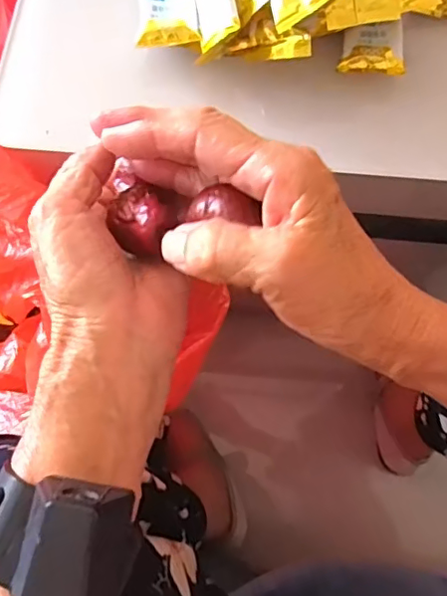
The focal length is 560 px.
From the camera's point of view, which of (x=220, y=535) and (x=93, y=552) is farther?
(x=220, y=535)

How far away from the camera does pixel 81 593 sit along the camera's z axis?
18.0cm

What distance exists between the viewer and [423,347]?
8.87 inches

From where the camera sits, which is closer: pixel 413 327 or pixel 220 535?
pixel 413 327

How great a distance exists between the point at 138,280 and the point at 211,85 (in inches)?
8.38

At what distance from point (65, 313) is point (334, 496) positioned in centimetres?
114.8

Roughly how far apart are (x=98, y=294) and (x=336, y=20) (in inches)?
8.82

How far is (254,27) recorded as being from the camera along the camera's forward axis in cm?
34.9

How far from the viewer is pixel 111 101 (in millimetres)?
389

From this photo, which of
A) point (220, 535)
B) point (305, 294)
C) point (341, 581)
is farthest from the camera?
point (220, 535)

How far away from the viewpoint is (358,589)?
1.641 ft

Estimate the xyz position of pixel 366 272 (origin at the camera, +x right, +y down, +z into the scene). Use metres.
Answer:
(0.055, -0.010, 0.215)

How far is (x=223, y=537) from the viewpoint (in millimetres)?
629

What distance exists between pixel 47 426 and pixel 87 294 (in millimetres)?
54

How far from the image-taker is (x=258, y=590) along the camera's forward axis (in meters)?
0.44

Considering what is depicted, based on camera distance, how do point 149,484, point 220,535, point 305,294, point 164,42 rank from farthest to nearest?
point 220,535
point 149,484
point 164,42
point 305,294

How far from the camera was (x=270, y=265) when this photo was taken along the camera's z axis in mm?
201

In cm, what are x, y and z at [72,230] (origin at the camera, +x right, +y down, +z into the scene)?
(-6.4, -2.9, 23.6)

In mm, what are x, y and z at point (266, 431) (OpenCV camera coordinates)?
(95, 294, 1277)

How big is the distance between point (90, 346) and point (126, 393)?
0.03 m

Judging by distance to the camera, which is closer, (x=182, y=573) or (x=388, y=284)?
(x=388, y=284)

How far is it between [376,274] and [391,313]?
1.7cm

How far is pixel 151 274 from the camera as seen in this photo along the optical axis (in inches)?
10.27
